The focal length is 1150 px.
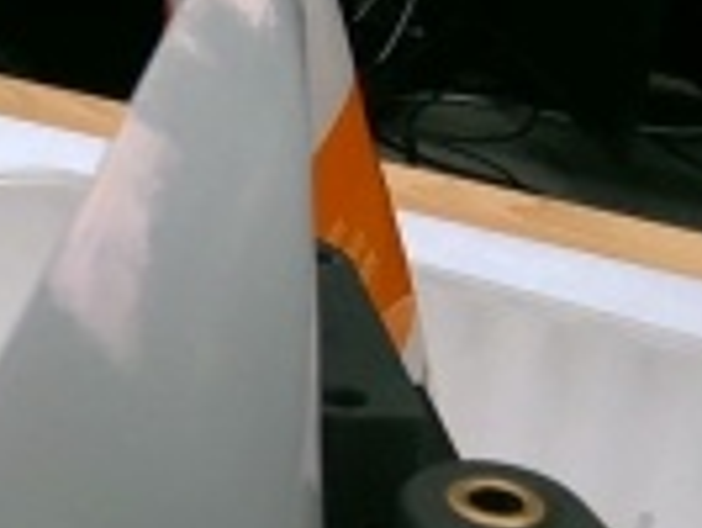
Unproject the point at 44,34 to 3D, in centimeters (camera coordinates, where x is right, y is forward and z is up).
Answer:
(-41.6, 152.2, 31.4)

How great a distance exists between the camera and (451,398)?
0.212 m

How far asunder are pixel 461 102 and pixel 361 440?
2011 mm

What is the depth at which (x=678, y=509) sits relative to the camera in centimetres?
20.4

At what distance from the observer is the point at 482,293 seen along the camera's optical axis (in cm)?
20.7

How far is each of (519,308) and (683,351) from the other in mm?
26

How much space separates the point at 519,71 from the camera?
6.384ft

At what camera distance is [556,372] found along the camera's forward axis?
20.4 centimetres

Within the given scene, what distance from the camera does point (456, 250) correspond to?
0.385m

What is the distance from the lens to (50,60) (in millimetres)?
1536

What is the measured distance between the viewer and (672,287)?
383mm

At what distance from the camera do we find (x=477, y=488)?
0.077 m

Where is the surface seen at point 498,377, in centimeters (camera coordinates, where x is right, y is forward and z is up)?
(2.5, 20.8, -2.0)

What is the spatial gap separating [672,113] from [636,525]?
1.899m

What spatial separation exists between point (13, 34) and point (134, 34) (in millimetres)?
198

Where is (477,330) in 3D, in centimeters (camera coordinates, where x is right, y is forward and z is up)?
(2.1, 20.7, -1.2)
